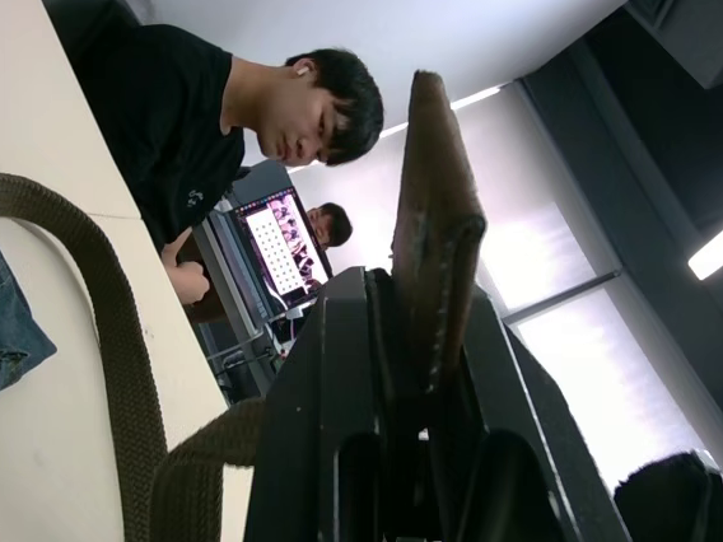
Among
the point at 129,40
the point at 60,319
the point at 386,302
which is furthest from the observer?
the point at 129,40

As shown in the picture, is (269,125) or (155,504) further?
(269,125)

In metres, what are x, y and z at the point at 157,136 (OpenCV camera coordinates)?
(-0.362, -0.238, 0.884)

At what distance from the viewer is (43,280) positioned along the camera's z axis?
1.101 feet

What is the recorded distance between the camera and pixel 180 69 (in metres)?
0.873

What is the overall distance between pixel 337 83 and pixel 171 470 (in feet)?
2.992

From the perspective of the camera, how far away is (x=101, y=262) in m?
0.375

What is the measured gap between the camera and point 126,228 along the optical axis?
0.547 meters

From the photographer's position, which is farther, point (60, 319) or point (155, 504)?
point (60, 319)

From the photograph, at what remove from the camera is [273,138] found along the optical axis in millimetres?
946

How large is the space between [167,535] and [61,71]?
1.998ft

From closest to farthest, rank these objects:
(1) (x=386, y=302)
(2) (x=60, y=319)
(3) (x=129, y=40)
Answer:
1. (1) (x=386, y=302)
2. (2) (x=60, y=319)
3. (3) (x=129, y=40)

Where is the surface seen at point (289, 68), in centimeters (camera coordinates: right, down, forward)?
(-13.4, -37.7, 93.4)

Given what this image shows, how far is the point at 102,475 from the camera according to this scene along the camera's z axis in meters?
0.313

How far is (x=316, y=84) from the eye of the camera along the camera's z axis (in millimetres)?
923

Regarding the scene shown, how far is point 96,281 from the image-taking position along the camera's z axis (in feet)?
1.229

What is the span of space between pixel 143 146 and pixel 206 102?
0.456 feet

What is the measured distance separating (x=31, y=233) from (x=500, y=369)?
1.233 feet

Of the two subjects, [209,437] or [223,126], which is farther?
[223,126]

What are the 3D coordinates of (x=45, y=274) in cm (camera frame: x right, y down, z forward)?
(-21.9, 0.2, 34.1)

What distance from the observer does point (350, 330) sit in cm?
7.0

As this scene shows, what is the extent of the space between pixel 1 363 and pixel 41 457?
6.4 cm

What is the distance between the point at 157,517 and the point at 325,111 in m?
0.897
